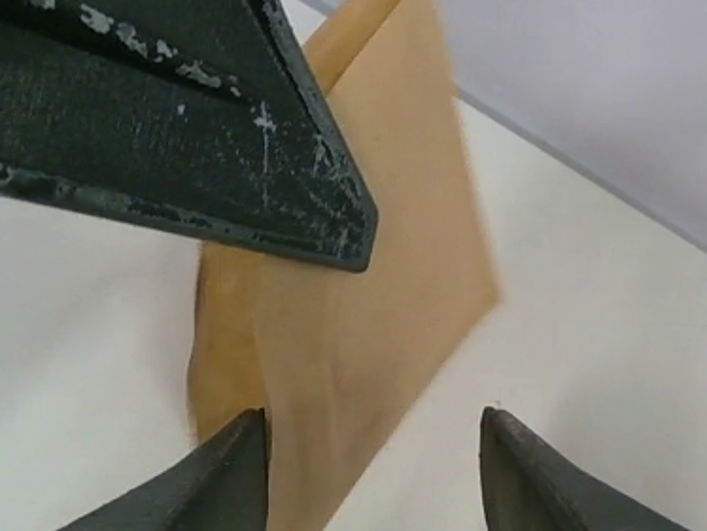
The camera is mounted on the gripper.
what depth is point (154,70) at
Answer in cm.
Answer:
10.7 cm.
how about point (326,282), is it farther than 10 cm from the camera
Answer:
yes
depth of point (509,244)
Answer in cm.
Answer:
54.2 cm.
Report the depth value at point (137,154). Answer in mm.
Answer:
Maybe 106 mm.
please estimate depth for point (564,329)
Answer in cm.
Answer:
Its depth is about 50.7 cm.
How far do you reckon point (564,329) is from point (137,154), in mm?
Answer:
Somewhere around 442 mm.
